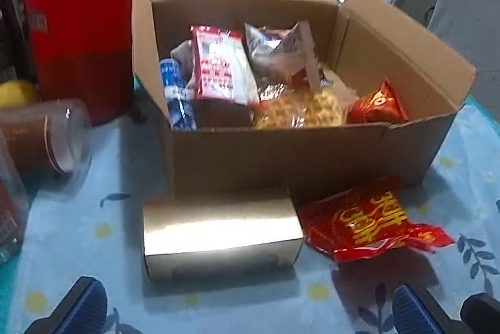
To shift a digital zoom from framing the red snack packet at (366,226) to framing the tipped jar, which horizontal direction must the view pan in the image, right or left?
left
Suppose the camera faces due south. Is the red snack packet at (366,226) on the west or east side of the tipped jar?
west
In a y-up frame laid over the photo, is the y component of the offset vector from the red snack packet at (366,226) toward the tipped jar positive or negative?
positive
